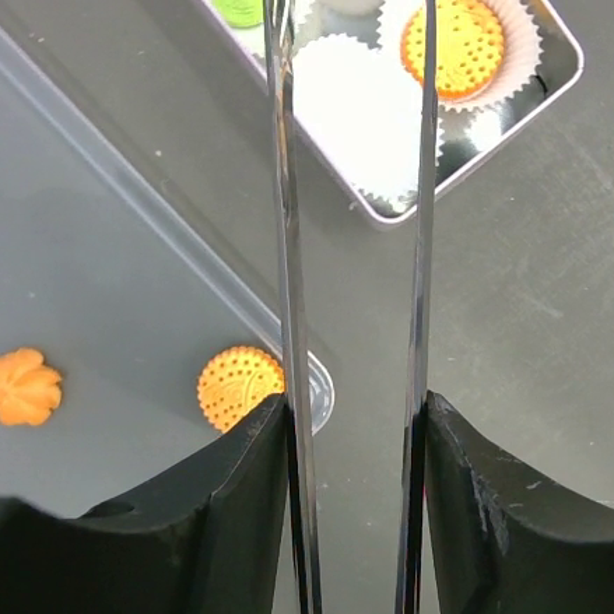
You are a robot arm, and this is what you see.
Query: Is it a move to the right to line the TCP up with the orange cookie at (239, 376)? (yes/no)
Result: no
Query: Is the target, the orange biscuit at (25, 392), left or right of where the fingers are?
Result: left
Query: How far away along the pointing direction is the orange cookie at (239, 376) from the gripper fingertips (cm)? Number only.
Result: 8.8
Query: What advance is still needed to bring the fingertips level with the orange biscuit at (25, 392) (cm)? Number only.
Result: 8.0
